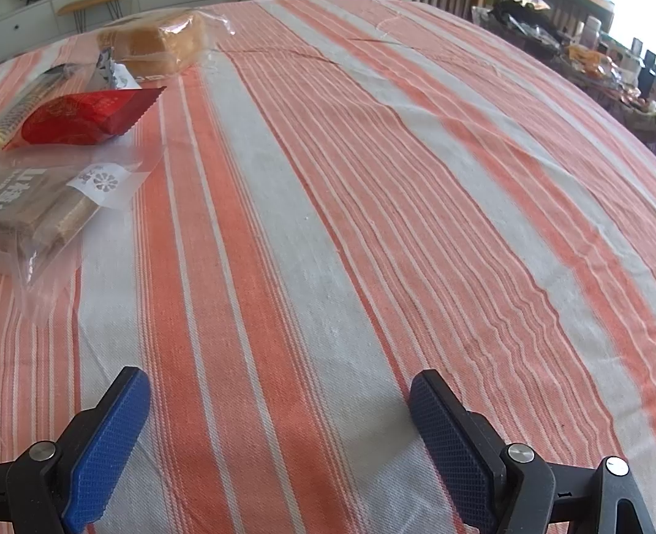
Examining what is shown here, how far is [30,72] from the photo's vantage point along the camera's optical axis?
11.40 inches

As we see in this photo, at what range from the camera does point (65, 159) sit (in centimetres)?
17.6

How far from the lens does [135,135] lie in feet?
0.660

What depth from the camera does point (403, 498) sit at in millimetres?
98

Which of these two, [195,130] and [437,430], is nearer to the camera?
[437,430]

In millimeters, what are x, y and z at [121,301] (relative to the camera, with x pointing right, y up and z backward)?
(-79, -13, -130)

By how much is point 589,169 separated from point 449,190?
0.149 meters

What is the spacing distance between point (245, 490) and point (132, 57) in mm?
275

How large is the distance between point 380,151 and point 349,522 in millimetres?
180

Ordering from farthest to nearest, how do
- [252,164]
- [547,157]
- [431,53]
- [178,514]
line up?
[431,53] → [547,157] → [252,164] → [178,514]

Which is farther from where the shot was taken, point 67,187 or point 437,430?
point 67,187

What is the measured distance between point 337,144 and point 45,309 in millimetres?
171

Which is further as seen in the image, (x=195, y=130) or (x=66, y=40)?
(x=66, y=40)

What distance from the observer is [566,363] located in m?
0.131

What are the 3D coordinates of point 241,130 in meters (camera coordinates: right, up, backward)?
(-0.049, 0.080, -0.208)

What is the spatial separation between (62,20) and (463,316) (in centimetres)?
286.9

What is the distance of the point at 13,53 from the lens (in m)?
1.609

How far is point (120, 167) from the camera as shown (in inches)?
6.57

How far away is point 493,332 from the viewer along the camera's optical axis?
0.453ft

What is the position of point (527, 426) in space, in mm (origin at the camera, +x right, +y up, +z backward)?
(74, -56, -115)

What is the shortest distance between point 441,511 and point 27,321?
0.168 m

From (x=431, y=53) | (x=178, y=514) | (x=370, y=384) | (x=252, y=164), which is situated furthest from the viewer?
(x=431, y=53)

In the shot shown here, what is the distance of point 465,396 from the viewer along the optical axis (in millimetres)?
121
